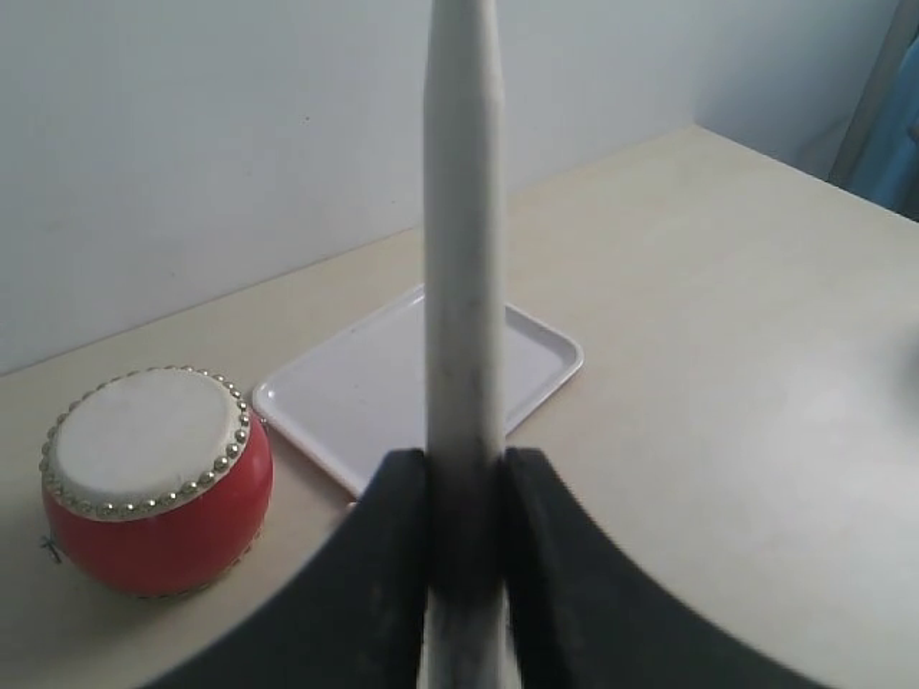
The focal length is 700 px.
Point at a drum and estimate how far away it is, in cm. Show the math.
Location: (158, 472)
Edges: (135, 372), (179, 591)
Apparent size = sqrt((179 - 135)**2 + (591 - 372)**2) = 223 px
Real size ~ 14.6 cm
Distance from the camera = focal length * real size / apparent size = 700 * 14.6 / 223 = 45.8 cm
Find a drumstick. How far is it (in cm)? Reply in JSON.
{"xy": [464, 89], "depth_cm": 10.3}
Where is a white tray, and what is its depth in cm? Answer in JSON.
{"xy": [346, 401], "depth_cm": 61.0}
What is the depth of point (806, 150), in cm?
138.1
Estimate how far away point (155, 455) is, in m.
0.430
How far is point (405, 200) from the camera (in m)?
0.806
